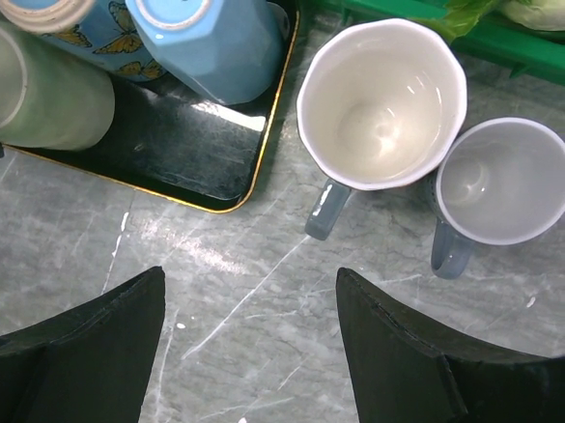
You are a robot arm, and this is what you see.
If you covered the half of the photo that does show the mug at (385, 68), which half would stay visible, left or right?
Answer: Left
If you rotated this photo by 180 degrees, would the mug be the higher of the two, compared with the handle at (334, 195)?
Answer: No
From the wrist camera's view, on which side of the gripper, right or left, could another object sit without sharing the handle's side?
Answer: Left
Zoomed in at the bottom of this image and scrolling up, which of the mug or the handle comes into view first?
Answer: The handle
